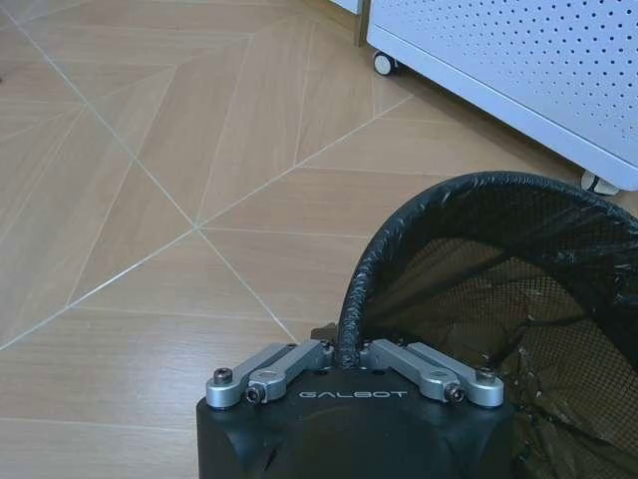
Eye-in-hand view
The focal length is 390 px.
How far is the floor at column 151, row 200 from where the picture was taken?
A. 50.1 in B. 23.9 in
B.
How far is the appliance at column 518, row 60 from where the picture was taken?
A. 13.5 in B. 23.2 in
B.
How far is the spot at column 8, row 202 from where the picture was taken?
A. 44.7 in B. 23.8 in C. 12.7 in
B.
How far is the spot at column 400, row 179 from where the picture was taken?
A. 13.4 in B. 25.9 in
B.
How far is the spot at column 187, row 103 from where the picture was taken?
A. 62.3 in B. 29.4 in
B.
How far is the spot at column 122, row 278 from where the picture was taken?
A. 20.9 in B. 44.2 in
A.
